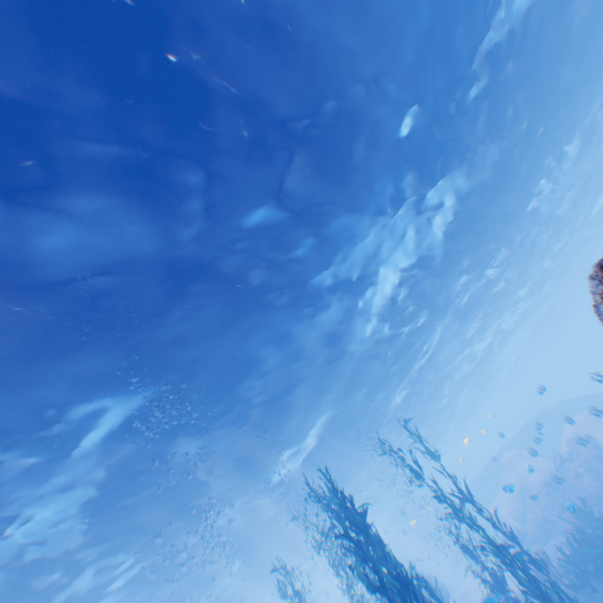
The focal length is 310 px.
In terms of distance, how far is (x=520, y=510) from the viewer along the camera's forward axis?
2507cm

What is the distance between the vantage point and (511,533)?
10.3 metres

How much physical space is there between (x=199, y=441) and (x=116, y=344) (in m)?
6.79

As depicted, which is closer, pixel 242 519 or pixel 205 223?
pixel 205 223

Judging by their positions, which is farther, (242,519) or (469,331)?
(469,331)

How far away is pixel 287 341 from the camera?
13.7 m

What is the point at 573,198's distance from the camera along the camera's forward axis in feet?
82.2

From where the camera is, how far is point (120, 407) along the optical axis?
10479 millimetres

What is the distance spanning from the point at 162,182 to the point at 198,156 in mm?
1104

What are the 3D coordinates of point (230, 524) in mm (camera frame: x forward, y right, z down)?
(20062, -4476, 14069)

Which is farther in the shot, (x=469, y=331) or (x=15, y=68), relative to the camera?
(x=469, y=331)

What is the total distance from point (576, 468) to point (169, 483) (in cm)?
2398

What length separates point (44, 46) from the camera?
5483mm

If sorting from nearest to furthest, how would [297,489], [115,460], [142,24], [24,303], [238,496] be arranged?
[142,24], [24,303], [115,460], [238,496], [297,489]

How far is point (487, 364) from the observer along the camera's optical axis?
38.2m

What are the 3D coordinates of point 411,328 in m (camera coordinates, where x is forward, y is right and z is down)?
(20.35, 7.16, 1.73)

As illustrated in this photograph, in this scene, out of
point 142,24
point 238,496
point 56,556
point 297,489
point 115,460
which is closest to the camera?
point 142,24

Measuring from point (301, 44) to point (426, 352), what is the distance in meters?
21.5

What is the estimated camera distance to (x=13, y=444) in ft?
29.6

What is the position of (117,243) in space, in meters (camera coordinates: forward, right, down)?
(7.81, -4.58, -1.46)

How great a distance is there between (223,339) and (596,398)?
39793 mm

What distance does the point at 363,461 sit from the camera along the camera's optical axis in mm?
29428

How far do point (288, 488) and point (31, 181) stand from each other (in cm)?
2287
